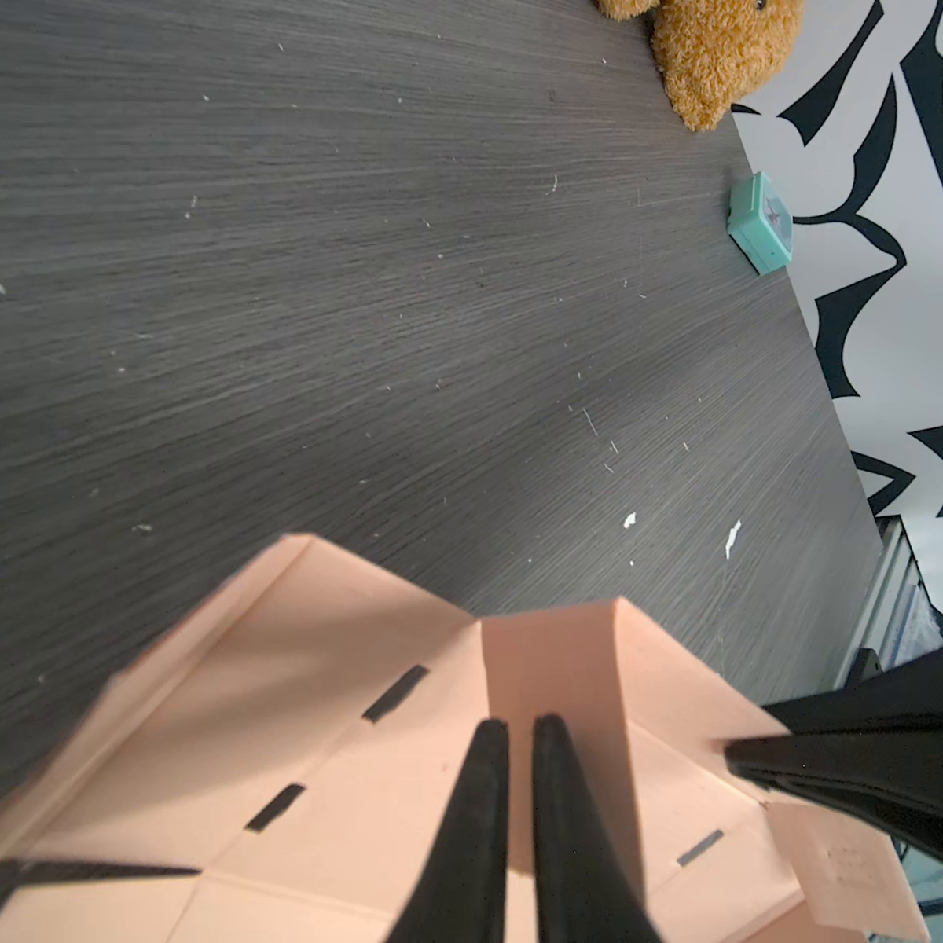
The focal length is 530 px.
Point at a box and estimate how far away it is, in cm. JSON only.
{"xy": [757, 210], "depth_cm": 44.6}
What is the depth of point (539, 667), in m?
0.101
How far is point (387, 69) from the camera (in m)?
0.246
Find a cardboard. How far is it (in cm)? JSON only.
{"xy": [783, 859], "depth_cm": 19.5}
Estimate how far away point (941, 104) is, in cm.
47.7
